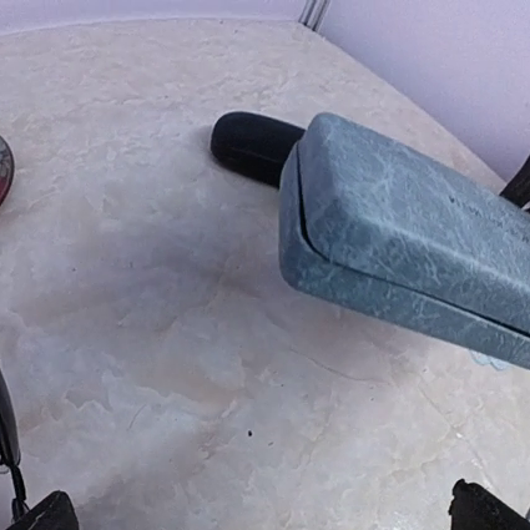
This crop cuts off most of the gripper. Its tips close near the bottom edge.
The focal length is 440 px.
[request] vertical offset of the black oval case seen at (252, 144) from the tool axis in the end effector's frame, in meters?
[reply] 0.050 meters up
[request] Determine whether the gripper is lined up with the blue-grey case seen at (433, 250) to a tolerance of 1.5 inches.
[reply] no
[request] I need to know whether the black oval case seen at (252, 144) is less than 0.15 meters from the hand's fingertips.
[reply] no
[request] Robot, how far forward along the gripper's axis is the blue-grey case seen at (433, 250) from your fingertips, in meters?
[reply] 0.048 meters
